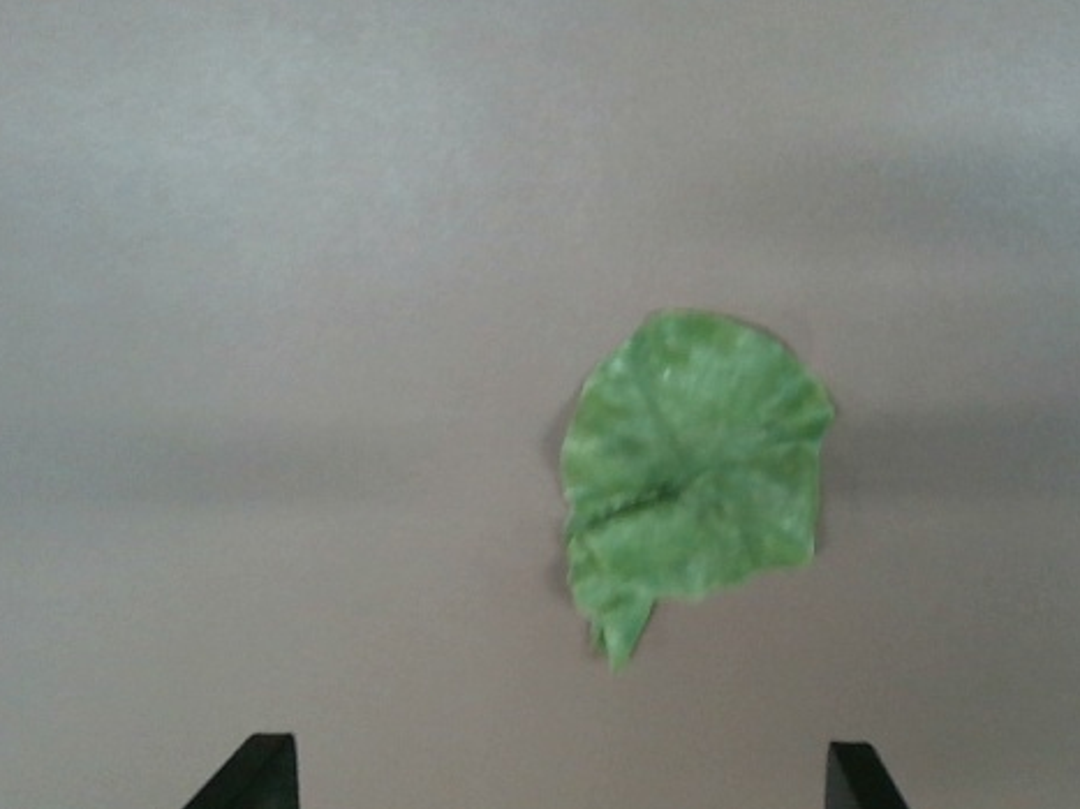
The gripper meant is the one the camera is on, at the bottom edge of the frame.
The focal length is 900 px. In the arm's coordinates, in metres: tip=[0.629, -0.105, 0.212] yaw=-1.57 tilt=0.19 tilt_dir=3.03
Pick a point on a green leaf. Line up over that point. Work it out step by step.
Green leaf: pixel (697, 426)
Going straight down, the gripper lands at: (603, 474)
Gap right in the picture ≈ 0.036 m
Gap up in the picture ≈ 0.018 m
Picture right, in the arm's axes = (cos(yaw), sin(yaw)) = (cos(-1.57), sin(-1.57)) = (0.001, -1.000)
Picture up, in the arm's axes = (-sin(yaw), cos(yaw)) = (1.000, 0.001)
Move = gap right * picture right + gap up * picture up = 0.036 * (0.001, -1.000) + 0.018 * (1.000, 0.001) = (0.018, -0.036) m
Target = tip + move = (0.629, -0.105) + (0.018, -0.036) = (0.647, -0.141) m
Length of the move = sqrt(0.018^2 + (-0.036)^2) = 0.040 m
Lined up before moving (within 0.02 m)? 0.040 >= 0.02, so no
